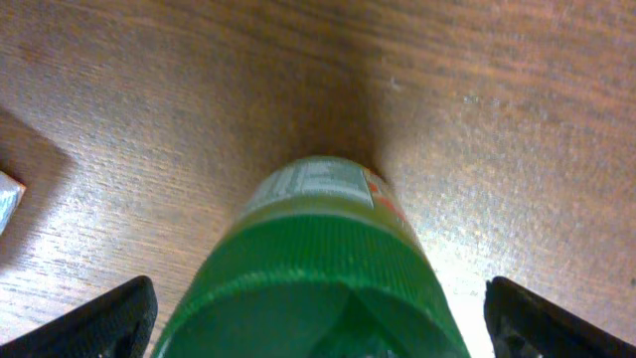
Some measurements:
Input: Tell me the distance between the point at (528,32) and the point at (624,191). (in m) Answer in a sentence.
Output: The distance from the point at (528,32) to the point at (624,191) is 0.079 metres.
Input: Okay, the point at (528,32) versus the green-capped bottle at (313,248): which one's closer to the camera? Answer in a sentence.
Output: In the depth comparison of the point at (528,32) and the green-capped bottle at (313,248), the closer one is the green-capped bottle at (313,248).
Input: Camera distance of the point at (62,274), in m? Answer in a sentence.
Output: Looking through the camera, the point at (62,274) is about 0.161 metres away.
